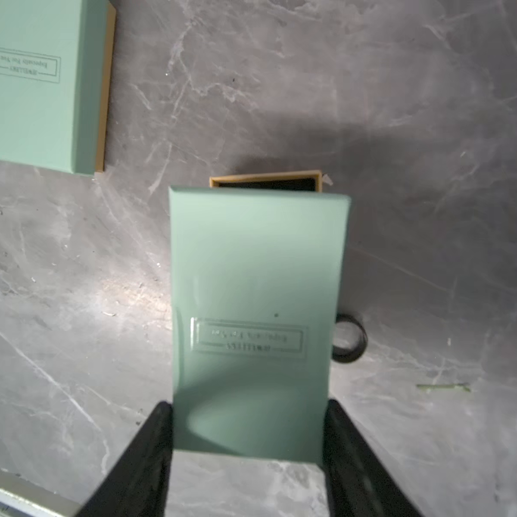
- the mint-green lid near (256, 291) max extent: 3 in.
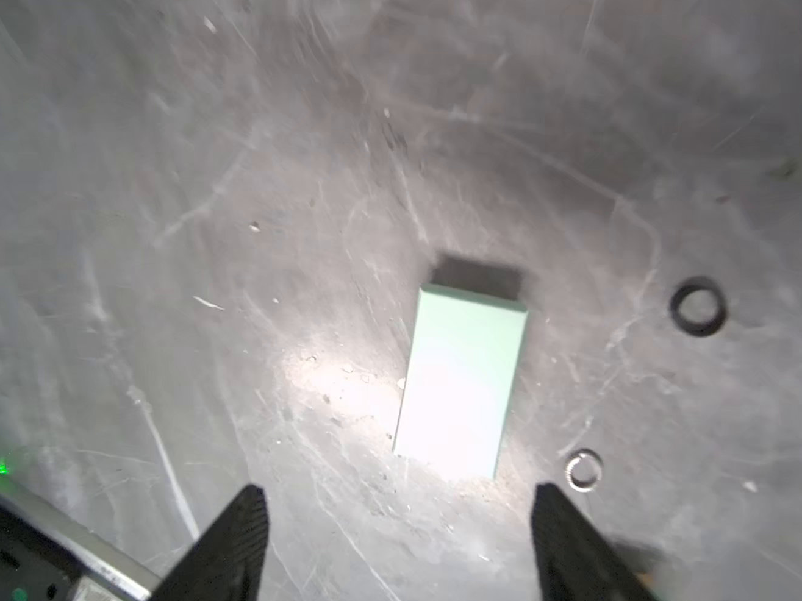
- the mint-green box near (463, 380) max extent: 3 in.
